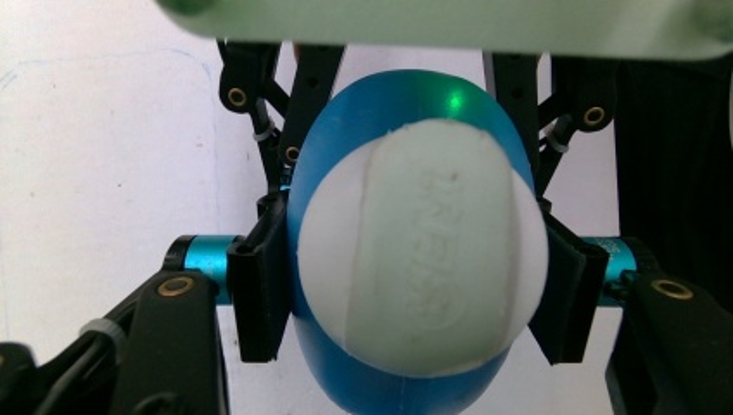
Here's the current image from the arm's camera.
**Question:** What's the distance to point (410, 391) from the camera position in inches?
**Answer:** roughly 3 inches

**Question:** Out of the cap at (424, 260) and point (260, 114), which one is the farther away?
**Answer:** point (260, 114)

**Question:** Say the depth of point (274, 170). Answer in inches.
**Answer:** roughly 6 inches

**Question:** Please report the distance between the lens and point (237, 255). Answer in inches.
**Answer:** roughly 3 inches

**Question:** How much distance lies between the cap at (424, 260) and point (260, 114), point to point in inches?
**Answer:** roughly 4 inches

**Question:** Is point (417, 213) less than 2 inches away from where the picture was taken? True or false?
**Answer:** false

